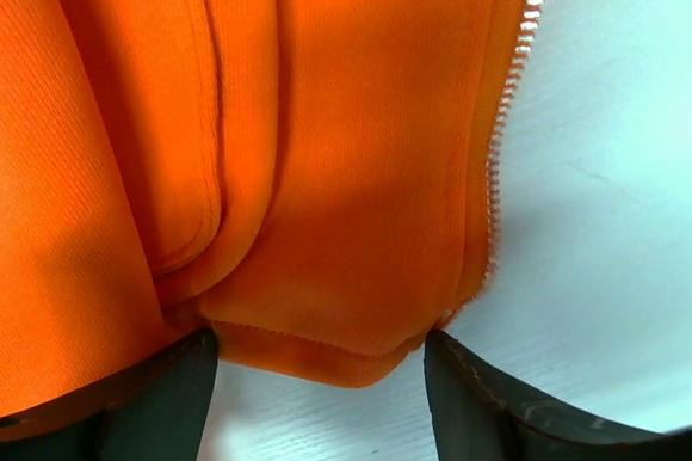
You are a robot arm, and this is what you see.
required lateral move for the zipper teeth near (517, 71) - Right
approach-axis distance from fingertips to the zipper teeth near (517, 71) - 2.4 centimetres
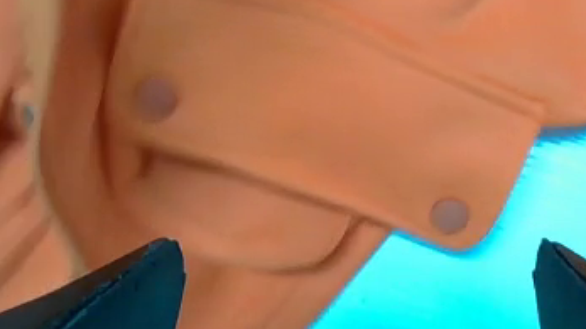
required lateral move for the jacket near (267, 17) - Left
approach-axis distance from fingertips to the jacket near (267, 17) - 12.4 centimetres
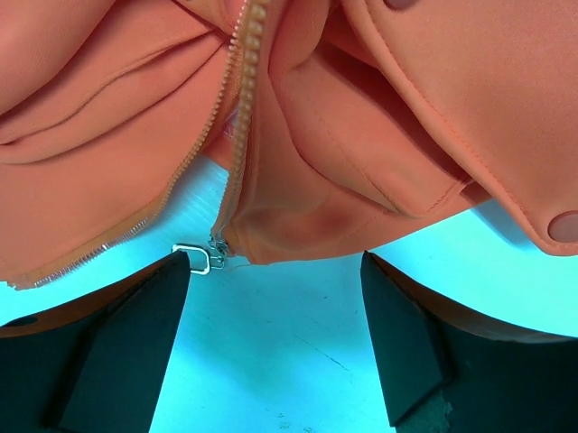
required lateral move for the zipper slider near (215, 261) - Left
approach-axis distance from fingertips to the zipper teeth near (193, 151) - 3.4 centimetres
